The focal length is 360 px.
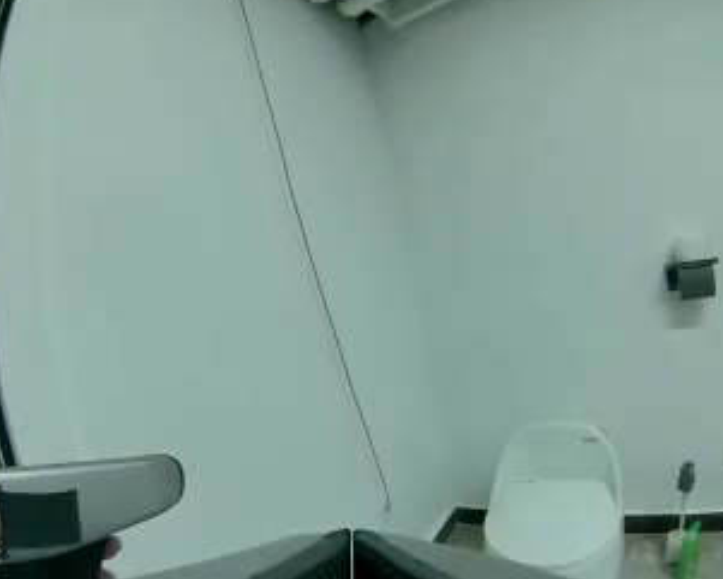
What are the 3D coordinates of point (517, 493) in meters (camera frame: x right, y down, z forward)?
(0.523, 0.655, 1.017)

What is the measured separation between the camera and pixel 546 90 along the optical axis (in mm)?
1369

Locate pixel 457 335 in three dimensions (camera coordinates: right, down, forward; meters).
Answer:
(0.434, 0.198, 1.599)

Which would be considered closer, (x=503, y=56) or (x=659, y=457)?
(x=659, y=457)

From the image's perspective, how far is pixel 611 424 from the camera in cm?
123.7

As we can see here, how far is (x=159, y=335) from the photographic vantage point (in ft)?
2.132

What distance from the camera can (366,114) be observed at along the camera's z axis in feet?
5.480

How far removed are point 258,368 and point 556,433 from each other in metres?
1.004

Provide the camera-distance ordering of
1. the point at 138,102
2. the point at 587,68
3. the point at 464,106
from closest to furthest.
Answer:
the point at 138,102 < the point at 587,68 < the point at 464,106

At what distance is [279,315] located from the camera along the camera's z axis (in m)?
0.929

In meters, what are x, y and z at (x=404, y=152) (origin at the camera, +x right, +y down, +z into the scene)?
(0.203, -0.654, 1.720)

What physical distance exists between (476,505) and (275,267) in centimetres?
147.8

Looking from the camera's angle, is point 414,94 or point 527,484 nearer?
point 527,484

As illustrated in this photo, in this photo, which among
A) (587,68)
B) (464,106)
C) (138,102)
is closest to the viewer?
(138,102)

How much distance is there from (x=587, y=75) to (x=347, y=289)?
1.301 m

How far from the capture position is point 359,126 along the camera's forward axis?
157.6 centimetres

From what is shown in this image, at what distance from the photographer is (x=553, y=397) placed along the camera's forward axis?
1.371 metres

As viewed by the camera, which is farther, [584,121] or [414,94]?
[414,94]

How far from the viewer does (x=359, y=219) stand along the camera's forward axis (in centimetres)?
137.6

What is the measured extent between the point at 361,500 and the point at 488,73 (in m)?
1.779

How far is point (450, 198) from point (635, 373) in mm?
1061

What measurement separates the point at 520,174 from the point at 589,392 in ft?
3.077

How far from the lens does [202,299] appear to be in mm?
752
